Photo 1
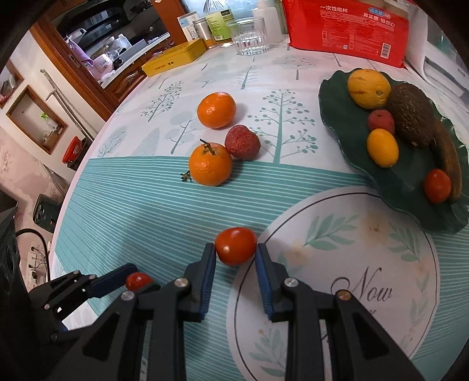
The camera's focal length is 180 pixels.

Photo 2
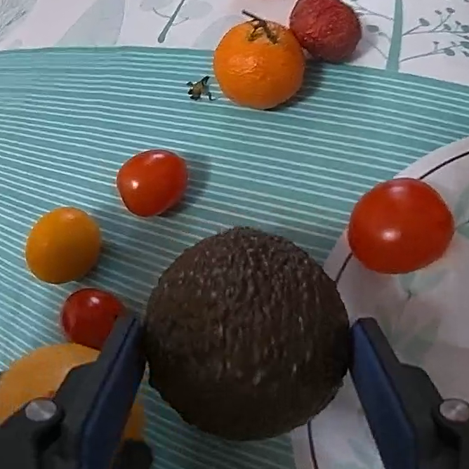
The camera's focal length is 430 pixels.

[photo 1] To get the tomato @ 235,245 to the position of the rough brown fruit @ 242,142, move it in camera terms 6 mm to the right, 79 mm up and 34 mm forward.
